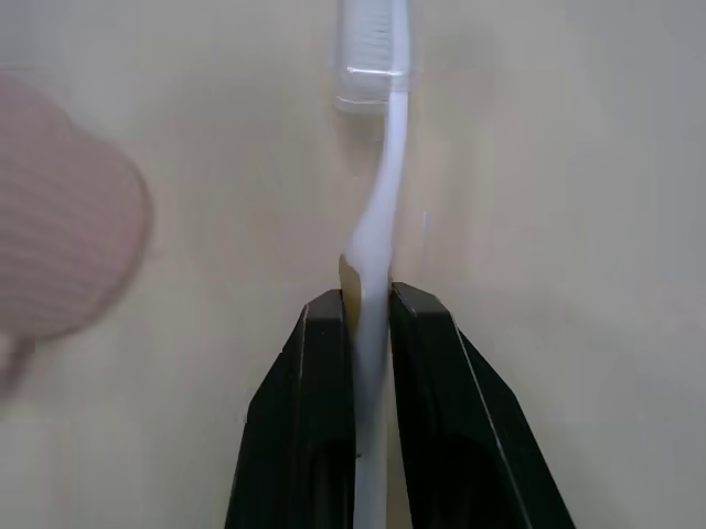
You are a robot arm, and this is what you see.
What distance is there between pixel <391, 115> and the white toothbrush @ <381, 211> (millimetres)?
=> 27 mm
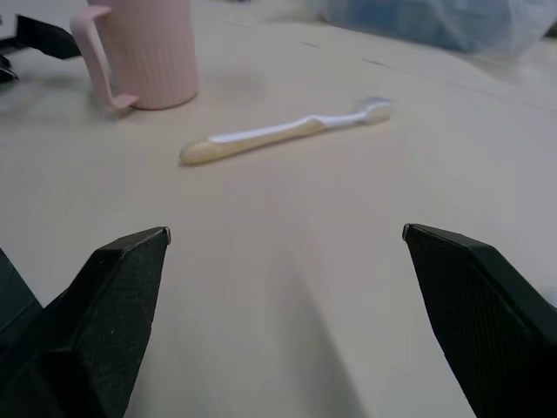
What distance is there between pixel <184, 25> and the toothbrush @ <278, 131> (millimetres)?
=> 117 mm
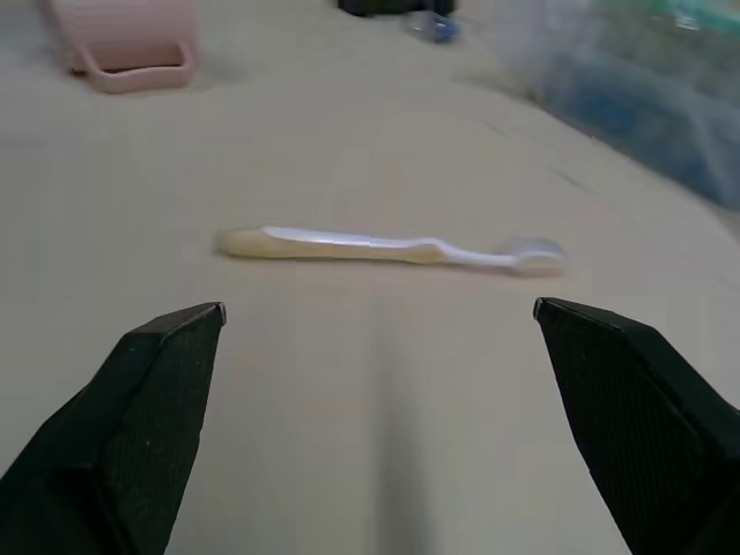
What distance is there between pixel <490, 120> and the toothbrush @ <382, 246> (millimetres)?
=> 247 mm
